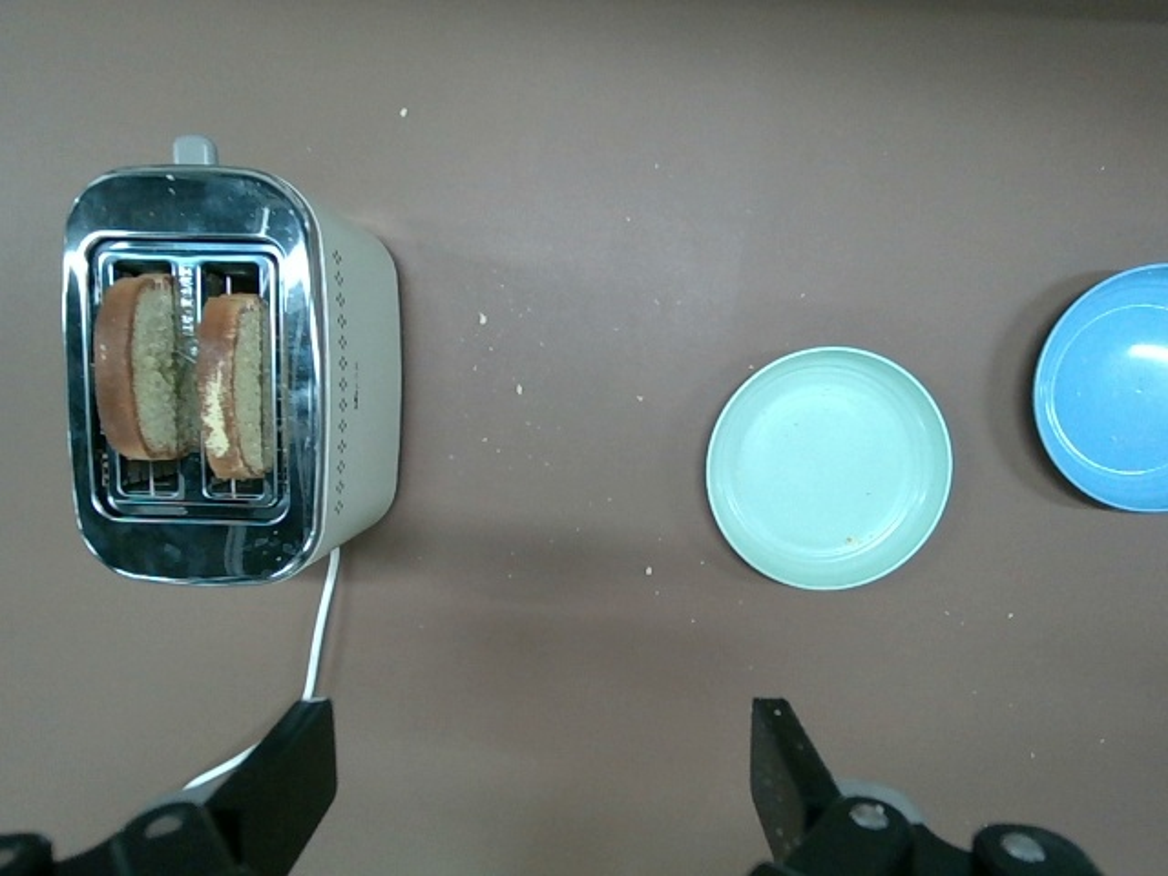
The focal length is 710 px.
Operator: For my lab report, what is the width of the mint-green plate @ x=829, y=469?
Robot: about 7.8 inches
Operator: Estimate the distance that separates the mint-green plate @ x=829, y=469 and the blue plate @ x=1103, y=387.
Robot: about 9.1 inches
